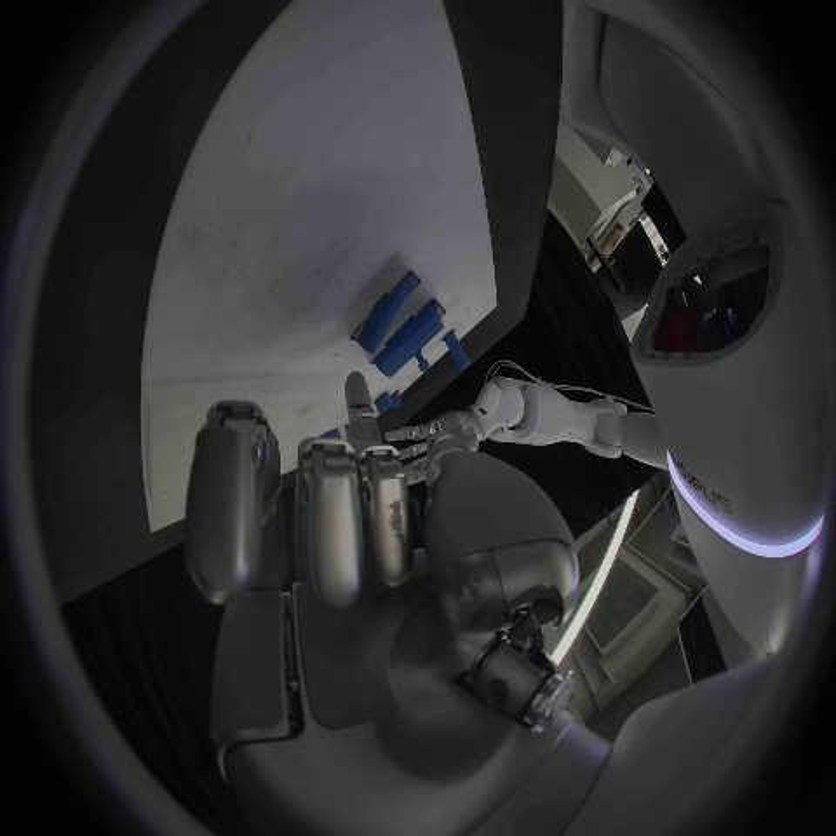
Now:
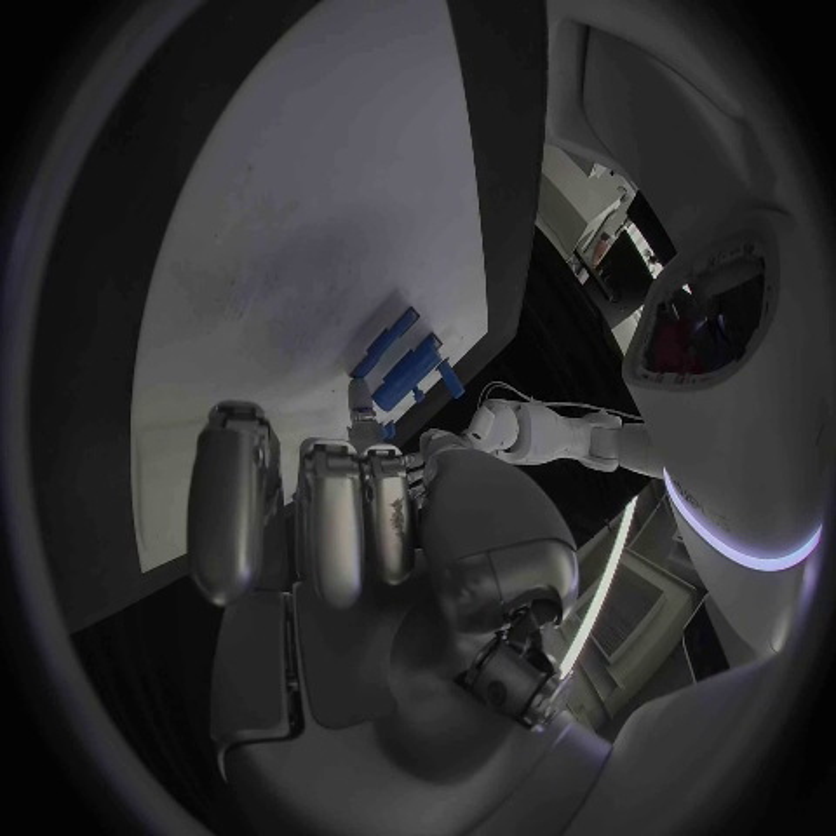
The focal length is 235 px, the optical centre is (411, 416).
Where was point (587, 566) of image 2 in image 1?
[585, 557]
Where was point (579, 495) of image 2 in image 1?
[580, 484]
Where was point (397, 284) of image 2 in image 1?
[398, 248]
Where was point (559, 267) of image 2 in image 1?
[572, 254]
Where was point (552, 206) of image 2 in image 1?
[566, 191]
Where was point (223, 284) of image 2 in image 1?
[227, 242]
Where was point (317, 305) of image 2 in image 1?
[318, 267]
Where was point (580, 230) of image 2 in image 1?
[594, 218]
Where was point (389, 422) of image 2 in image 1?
[394, 392]
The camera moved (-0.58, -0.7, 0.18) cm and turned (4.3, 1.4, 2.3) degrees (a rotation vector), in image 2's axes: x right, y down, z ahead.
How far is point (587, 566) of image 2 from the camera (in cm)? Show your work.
Same point in image 1: (585, 557)
Lens distortion: too large to triangulate
Estimated depth ≈ 225.7 cm
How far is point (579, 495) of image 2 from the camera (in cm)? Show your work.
Same point in image 1: (580, 484)
Lens distortion: too large to triangulate
Estimated depth ≈ 119.5 cm
